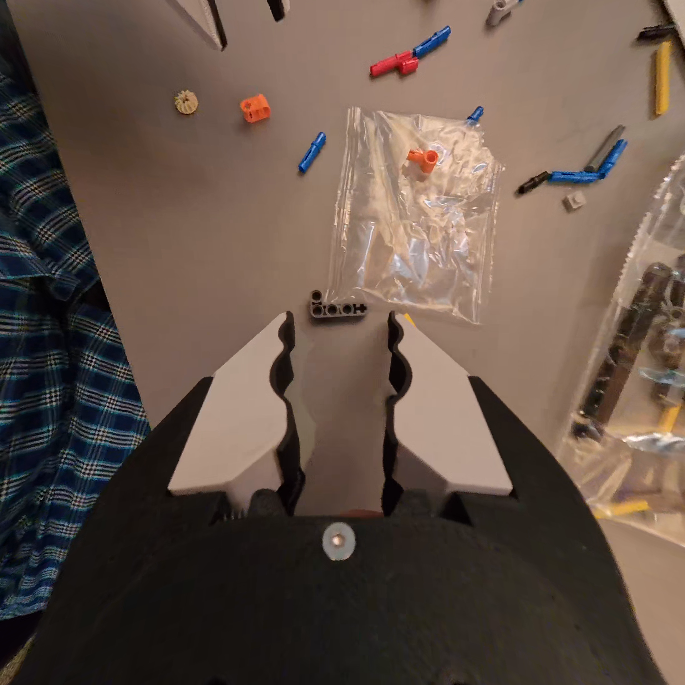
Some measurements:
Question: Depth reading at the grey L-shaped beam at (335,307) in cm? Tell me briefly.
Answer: Somewhere near 15.5 cm.

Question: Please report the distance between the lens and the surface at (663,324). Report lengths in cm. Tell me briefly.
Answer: The camera is 15.0 cm from the surface at (663,324).

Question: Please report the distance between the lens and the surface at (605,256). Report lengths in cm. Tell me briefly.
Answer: Depth: 15.9 cm.

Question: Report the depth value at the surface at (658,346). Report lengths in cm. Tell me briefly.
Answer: Roughly 15.0 cm.

